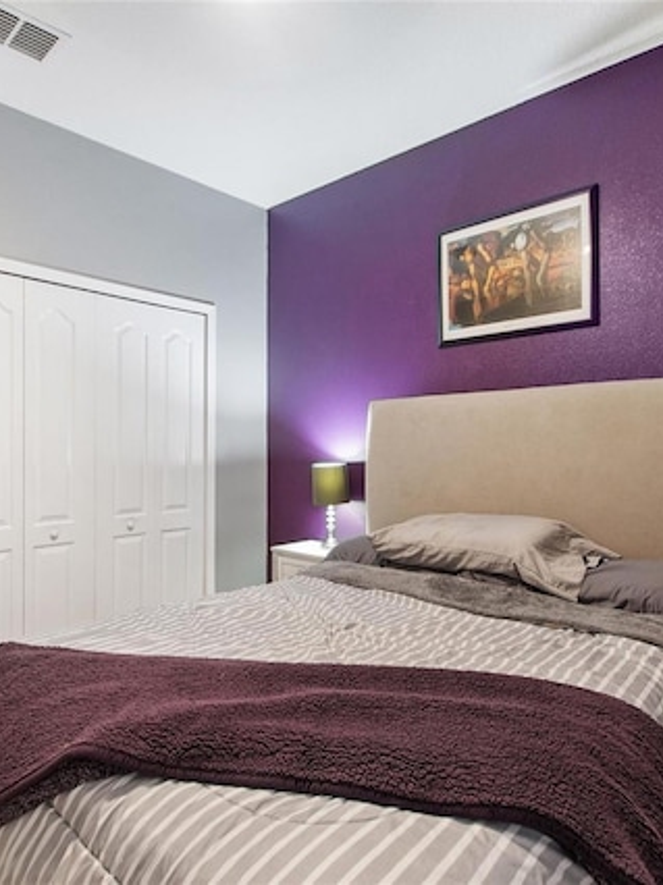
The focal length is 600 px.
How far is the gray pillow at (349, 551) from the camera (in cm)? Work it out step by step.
Edge pixels: (326, 556), (380, 562)
Real size: about 23.9 cm
Apparent size = sqrt((380 - 326)^2 + (562 - 556)^2) = 54 px
Depth = focal length * real size / apparent size = 600 * 23.9 / 54 = 265.6 cm
